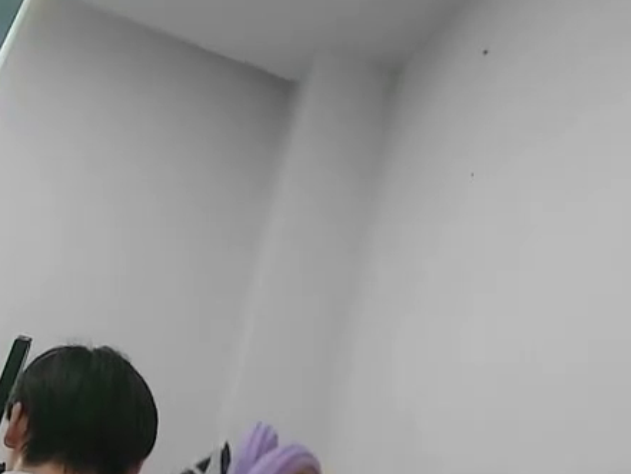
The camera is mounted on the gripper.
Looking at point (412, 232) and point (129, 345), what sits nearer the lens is point (412, 232).
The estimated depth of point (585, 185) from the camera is 120cm.
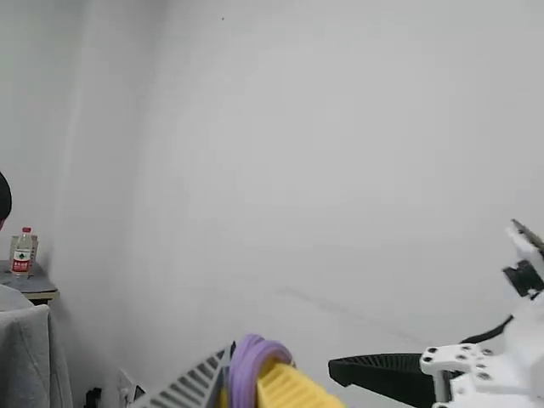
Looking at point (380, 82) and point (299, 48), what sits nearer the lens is point (380, 82).
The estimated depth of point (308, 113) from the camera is 104cm.
